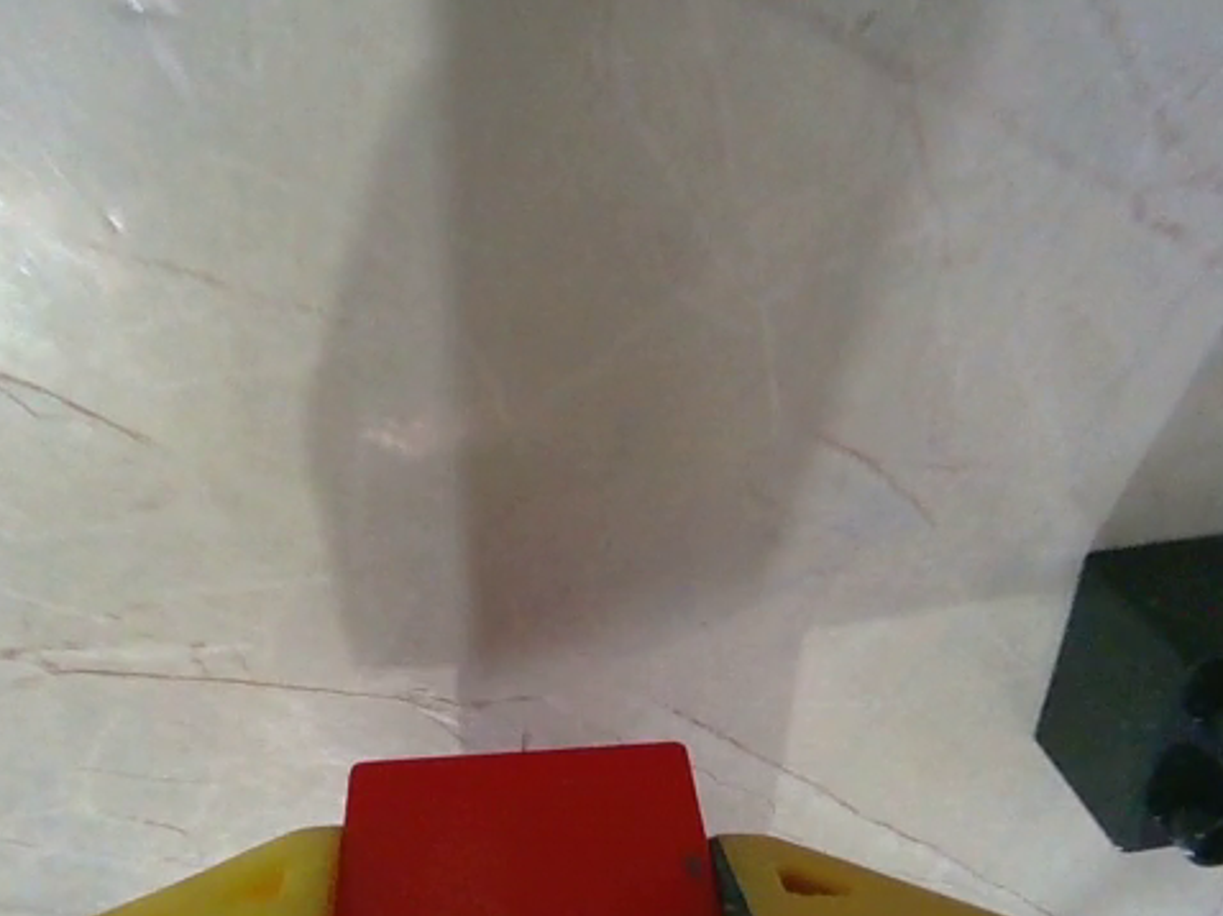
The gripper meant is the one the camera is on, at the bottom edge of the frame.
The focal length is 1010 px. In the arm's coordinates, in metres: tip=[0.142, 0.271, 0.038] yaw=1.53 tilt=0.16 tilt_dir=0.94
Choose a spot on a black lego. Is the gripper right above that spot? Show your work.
Black lego: at (1211, 715)
Going straight down, the gripper lands at: (536, 891)
Error right in the picture ≈ 0.073 m
Error up in the picture ≈ 0.005 m
Picture right, in the arm's axes = (cos(yaw), sin(yaw)) = (cos(1.53), sin(1.53)) = (0.041, 0.999)
Picture up, in the arm's axes = (-sin(yaw), cos(yaw)) = (-0.999, 0.041)
Move = error right · picture right + error up · picture up = 0.073 · (0.041, 0.999) + 0.005 · (-0.999, 0.041) = (-0.002, 0.073) m
Goal = tip + move = (0.142, 0.271) + (-0.002, 0.073) = (0.140, 0.344) m
Distance to move = √((-0.002)² + 0.073²) = 0.073 m
Lined up (within 0.02 m)? 0.073 ≥ 0.02, so no
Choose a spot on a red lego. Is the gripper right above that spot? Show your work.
Red lego: at (525, 878)
Going straight down, the gripper lands at: (536, 891)
Error right in the picture ≈ -0.001 m
Error up in the picture ≈ 0.010 m
Picture right, in the arm's axes = (cos(yaw), sin(yaw)) = (cos(1.53), sin(1.53)) = (0.041, 0.999)
Picture up, in the arm's axes = (-sin(yaw), cos(yaw)) = (-0.999, 0.041)
Move = error right · picture right + error up · picture up = -0.001 · (0.041, 0.999) + 0.010 · (-0.999, 0.041) = (-0.010, -0.001) m
Goal = tip + move = (0.142, 0.271) + (-0.010, -0.001) = (0.132, 0.270) m
Distance to move = √((-0.010)² + (-0.001)²) = 0.010 m
Lined up (within 0.02 m)? 0.010 < 0.02, so yes
